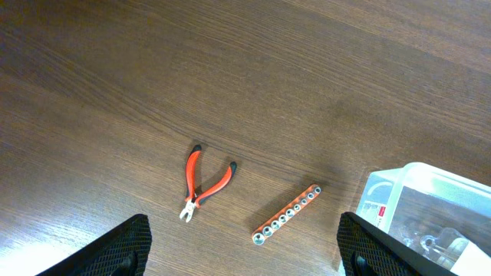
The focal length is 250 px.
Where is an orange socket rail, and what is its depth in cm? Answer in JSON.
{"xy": [288, 211], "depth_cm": 36.1}
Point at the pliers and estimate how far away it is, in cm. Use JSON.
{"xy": [195, 200], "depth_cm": 35.9}
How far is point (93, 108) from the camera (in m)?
0.384
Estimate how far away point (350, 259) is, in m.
0.087
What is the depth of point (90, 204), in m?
0.364
